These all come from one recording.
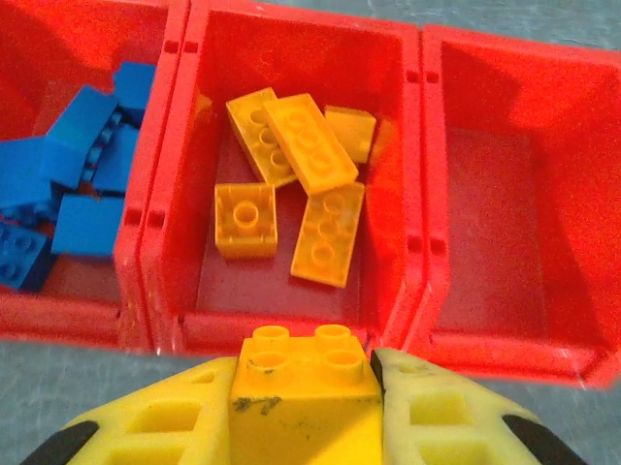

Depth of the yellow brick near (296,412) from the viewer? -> 2.8 inches
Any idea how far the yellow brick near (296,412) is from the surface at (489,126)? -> 10.3 inches
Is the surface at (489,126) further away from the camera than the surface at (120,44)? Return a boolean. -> true
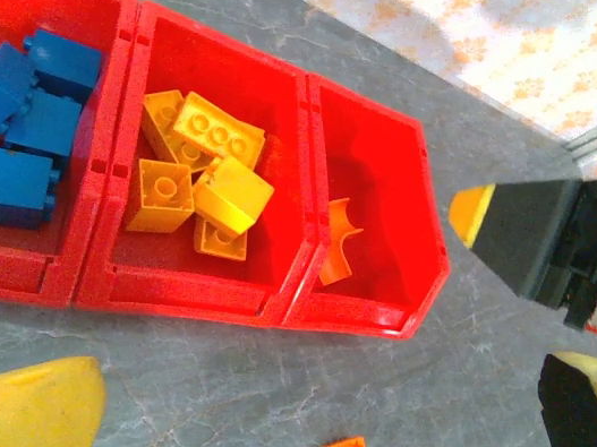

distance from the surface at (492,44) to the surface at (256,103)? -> 16.7 inches
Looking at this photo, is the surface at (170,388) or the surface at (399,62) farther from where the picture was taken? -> the surface at (399,62)
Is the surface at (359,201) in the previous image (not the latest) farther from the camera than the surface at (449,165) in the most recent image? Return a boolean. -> false
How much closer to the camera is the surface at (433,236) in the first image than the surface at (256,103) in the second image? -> 6.9 inches
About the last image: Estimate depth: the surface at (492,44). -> 23.6 inches
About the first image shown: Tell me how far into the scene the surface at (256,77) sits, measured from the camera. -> 9.3 inches
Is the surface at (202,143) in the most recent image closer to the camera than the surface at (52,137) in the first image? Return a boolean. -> false
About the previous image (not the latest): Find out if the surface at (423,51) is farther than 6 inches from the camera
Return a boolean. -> true
